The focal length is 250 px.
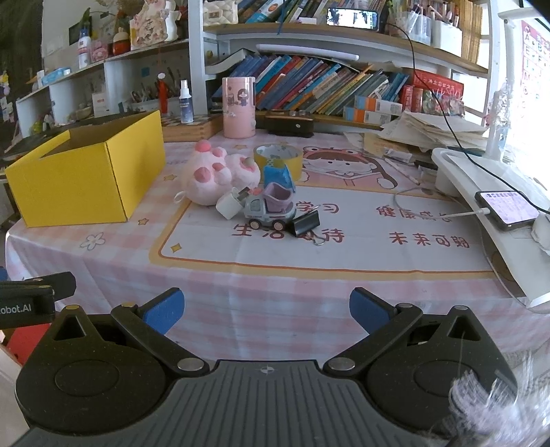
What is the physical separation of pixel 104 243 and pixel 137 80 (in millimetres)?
968

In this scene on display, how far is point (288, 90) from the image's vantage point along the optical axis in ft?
2.351

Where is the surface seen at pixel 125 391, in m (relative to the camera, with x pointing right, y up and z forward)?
(-0.031, -0.036, 0.042)

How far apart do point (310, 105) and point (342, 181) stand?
0.438 m

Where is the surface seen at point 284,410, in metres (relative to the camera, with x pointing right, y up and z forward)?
(0.004, -0.036, 0.042)

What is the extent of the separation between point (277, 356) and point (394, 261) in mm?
174

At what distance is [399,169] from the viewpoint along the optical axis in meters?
0.480

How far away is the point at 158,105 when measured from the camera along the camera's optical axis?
853 mm

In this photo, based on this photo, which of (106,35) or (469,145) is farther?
(106,35)

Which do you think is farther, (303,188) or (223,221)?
(303,188)

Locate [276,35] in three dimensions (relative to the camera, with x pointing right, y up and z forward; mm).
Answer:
(37, 612, 647)

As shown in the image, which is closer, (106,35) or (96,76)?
(106,35)

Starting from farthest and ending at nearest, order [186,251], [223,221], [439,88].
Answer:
[439,88], [223,221], [186,251]

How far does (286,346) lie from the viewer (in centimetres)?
26.6

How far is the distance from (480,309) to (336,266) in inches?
7.48

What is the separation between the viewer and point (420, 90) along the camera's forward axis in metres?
0.646

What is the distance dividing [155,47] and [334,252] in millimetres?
844

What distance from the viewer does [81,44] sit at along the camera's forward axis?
63.4 cm

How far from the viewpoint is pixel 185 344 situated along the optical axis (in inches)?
12.63

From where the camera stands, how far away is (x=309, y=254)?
27.5 cm

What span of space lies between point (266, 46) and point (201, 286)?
0.692 meters

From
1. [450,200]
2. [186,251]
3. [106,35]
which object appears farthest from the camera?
[106,35]

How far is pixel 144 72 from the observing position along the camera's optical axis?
89.6cm
